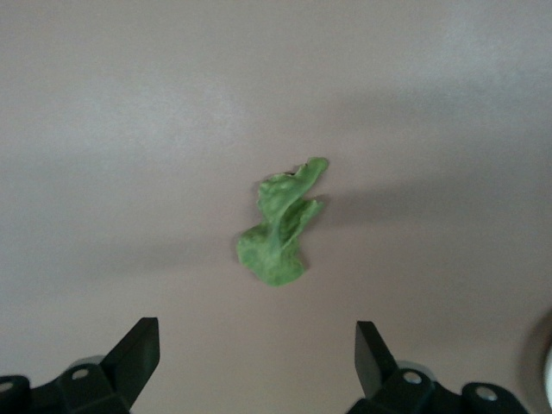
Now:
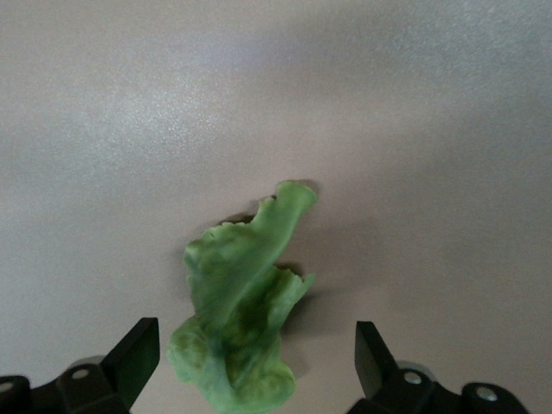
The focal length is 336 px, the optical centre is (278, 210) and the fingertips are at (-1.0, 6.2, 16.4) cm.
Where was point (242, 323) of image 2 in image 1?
[286, 222]
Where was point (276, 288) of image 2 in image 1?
[304, 206]
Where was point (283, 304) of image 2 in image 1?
[308, 213]
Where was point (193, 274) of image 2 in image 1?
[265, 196]
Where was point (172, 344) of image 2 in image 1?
[243, 237]
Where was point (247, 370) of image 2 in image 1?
[287, 245]
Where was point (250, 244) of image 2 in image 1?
[295, 182]
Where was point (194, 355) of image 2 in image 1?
[259, 238]
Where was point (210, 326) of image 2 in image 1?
[272, 220]
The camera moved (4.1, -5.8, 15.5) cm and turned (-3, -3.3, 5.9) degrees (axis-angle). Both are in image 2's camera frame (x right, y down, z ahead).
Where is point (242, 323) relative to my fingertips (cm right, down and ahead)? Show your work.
Match in image 1: (286, 222)
Lens distortion: small
Without the rotation = (286, 222) rotated by (3, 3.3, -5.9) degrees = (306, 203)
Shift in y = 203 - 323 = -120 px
Pixels from centre = 203 - 210 = -7 px
Depth = (focal length · move down - pixels from centre · move ahead) / shift = (336 · (-5.8) - (-7) · 15.5) / (-120) = (-1948.8 - (-108.5)) / (-120) = -1840.3 / (-120) = 15.3 cm
Right of the camera = (x - centre x) · depth / focal length = (242 - 278) · 15.3 / 336 = -1.6 cm
Down from the camera = (y - centre y) · depth / focal length = (323 - 210) · 15.3 / 336 = 5.1 cm
From the fingertips = (right, down, depth) - fingertips = (-1.6, 5.1, 15.3) - (-1.0, 6.2, 16.4) = (-0.6, -1.1, -1.1) cm
Is that point where the fingertips would close? maybe
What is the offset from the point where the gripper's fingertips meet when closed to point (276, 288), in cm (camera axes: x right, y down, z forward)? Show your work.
Match in image 1: (304, 206)
Lens distortion: small
Without the rotation = (304, 206) rotated by (3, 3.3, -5.9) degrees = (322, 185)
Shift in y = 185 - 288 = -103 px
Pixels from centre = 185 - 210 = -25 px
Depth = (focal length · move down - pixels from centre · move ahead) / shift = (336 · (-5.8) - (-25) · 15.5) / (-103) = (-1948.8 - (-387.5)) / (-103) = -1561.3 / (-103) = 15.2 cm
Right of the camera = (x - centre x) · depth / focal length = (276 - 278) · 15.2 / 336 = -0.1 cm
Down from the camera = (y - centre y) · depth / focal length = (288 - 210) · 15.2 / 336 = 3.5 cm
From the fingertips = (right, down, depth) - fingertips = (-0.1, 3.5, 15.2) - (-1.0, 6.2, 16.4) = (0.9, -2.7, -1.2) cm
Is that point where the fingertips would close? no
